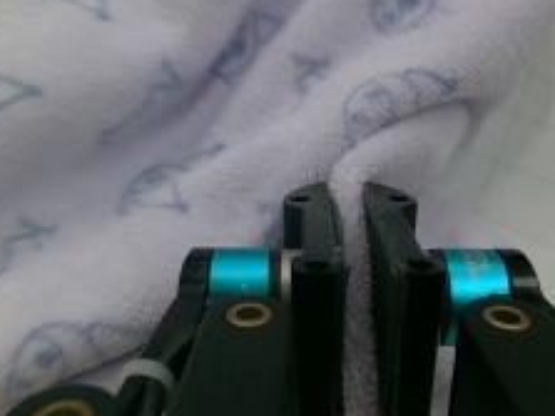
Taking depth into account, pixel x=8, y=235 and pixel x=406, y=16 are 11.2 centimetres apart.
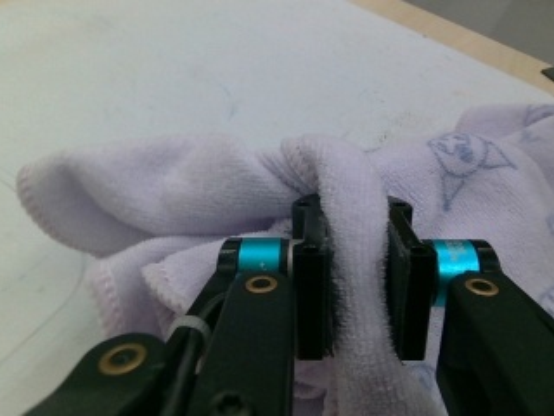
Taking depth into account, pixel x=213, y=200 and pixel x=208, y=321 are 5.0 centimetres apart.
